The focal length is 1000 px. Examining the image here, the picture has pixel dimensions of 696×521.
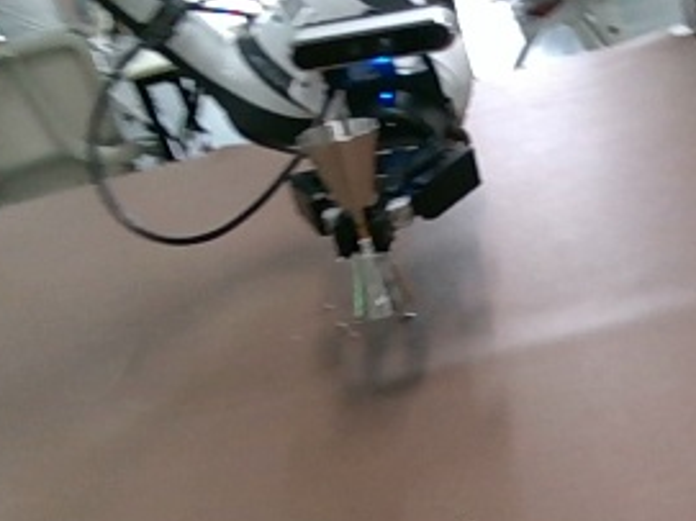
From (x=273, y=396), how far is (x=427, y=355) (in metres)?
0.110

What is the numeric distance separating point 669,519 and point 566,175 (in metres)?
0.519

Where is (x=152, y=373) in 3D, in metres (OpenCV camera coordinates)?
(-0.146, 0.088, 0.804)

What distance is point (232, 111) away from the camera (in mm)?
830

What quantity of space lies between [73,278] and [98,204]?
26.7 centimetres

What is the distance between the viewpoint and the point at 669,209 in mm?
783

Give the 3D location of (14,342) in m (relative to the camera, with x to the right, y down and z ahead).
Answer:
(-0.293, 0.076, 0.959)

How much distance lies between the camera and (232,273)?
96.0 cm

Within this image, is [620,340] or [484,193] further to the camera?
[484,193]

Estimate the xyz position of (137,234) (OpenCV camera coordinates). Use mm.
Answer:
(-226, -26, 1165)

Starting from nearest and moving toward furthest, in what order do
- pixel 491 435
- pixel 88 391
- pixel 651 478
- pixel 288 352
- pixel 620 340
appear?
pixel 651 478 → pixel 491 435 → pixel 620 340 → pixel 288 352 → pixel 88 391

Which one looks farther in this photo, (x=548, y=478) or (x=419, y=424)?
(x=419, y=424)

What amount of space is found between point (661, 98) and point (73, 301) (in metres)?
0.638

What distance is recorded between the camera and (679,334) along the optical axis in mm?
602

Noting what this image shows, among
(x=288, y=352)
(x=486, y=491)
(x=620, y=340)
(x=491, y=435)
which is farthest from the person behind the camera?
(x=288, y=352)

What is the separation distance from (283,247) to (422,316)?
0.265 metres

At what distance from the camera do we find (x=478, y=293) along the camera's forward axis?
751 mm

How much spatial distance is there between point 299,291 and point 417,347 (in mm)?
190

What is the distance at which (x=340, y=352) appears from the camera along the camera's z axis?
73.2cm

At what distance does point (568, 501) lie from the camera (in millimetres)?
491

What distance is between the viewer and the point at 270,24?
31.60 inches

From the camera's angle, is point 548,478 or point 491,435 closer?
point 548,478

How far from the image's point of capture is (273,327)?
32.11 inches
